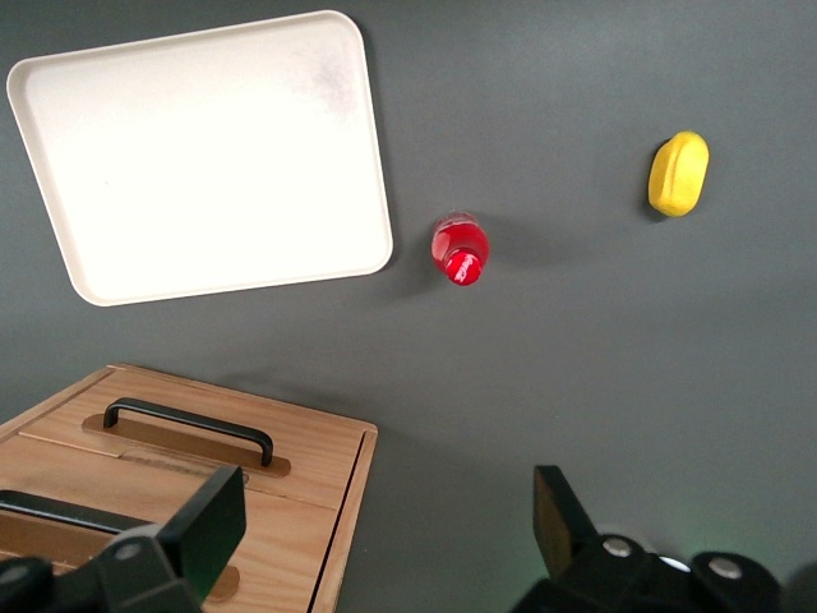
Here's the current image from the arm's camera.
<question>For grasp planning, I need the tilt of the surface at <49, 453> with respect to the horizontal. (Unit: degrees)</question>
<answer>about 89 degrees</answer>
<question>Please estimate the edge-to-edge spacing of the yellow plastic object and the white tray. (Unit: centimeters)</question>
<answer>about 27.0 cm</answer>
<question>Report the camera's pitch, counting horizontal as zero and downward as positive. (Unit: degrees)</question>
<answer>about 73 degrees</answer>
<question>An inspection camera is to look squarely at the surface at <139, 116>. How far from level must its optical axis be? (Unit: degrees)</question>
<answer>about 90 degrees</answer>
